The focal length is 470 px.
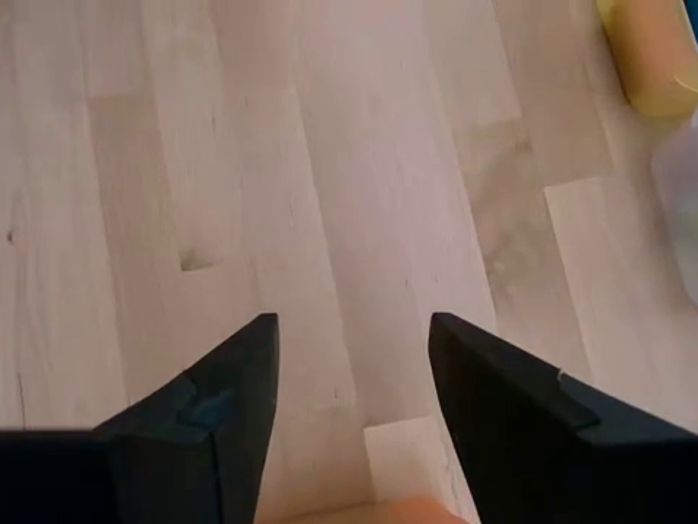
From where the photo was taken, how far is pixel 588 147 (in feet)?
1.03

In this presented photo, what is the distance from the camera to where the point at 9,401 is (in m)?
0.28

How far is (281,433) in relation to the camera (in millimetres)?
285

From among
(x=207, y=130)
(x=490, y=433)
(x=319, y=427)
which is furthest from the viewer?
(x=207, y=130)

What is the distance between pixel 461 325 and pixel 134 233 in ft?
0.84

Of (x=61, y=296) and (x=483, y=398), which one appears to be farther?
(x=61, y=296)

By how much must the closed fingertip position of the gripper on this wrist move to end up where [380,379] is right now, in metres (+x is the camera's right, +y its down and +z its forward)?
(0.016, 0.052, 0.181)

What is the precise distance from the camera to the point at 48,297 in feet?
0.96

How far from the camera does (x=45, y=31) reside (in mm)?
316

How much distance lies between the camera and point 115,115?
30.9 centimetres

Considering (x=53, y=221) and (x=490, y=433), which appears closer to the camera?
(x=490, y=433)

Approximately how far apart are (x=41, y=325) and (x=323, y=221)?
19.3cm

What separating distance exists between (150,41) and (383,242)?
0.21 m

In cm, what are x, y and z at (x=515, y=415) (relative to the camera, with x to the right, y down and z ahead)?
(2.6, 2.4, 7.7)

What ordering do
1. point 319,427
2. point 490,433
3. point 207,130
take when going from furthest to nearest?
1. point 207,130
2. point 319,427
3. point 490,433

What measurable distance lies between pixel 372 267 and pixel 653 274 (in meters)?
0.17

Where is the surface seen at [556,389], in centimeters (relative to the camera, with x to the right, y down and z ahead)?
(3.1, 1.9, 7.3)

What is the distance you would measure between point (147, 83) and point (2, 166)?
0.11 metres

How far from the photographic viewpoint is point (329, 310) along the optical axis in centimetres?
29.5

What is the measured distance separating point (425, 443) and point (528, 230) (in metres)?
0.14

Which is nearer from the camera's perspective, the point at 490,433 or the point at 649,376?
the point at 490,433

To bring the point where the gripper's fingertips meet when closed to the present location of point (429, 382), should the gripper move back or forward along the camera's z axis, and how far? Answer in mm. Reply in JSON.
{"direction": "forward", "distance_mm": 182}

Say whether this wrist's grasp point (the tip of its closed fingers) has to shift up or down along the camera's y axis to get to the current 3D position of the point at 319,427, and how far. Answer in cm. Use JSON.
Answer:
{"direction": "down", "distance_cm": 8.1}

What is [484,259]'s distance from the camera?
0.30 metres

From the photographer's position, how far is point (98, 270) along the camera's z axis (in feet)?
0.97

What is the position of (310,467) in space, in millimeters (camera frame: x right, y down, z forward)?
(-23, 123, 283)

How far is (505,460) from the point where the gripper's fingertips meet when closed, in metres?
0.04
